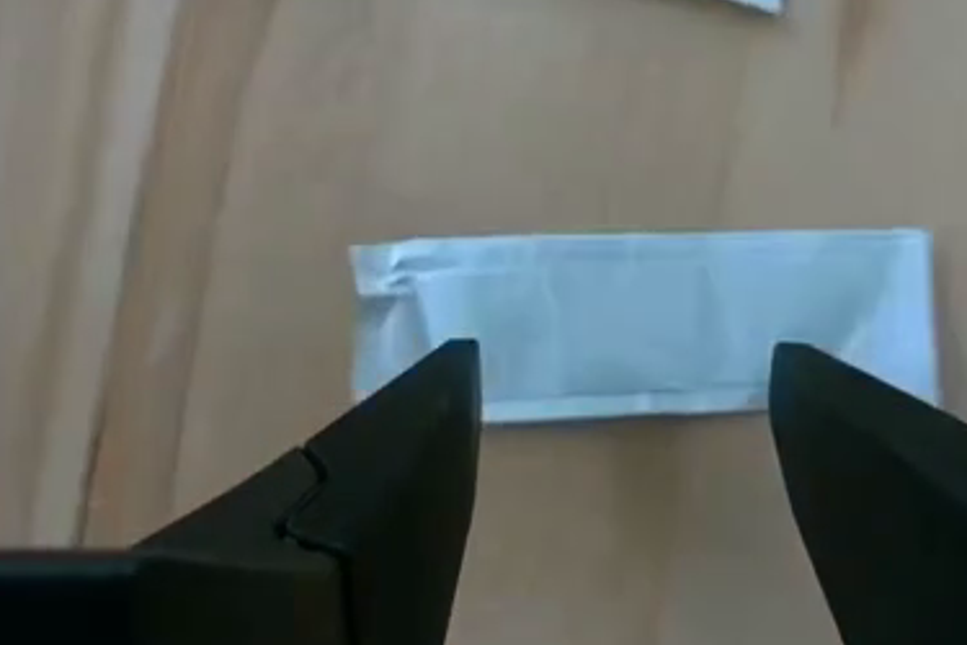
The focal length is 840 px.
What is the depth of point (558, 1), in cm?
13.1
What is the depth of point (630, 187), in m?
0.131
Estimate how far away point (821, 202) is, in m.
0.134
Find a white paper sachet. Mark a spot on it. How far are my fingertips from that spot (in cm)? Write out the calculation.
Where the fingertips would meet: at (624, 388), depth: about 11.0 cm
White paper sachet: at (625, 323), depth: about 12.9 cm
Forward = object depth - fingertip depth = 12.9 - 11.0 = 1.9 cm
Right of the fingertips: about 0.2 cm
Down from the fingertips: about -0.6 cm
Total distance = sqrt(forward^2 + right^2 + down^2) = sqrt(1.9^2 + 0.2^2 + (-0.6)^2) = 2.0 cm
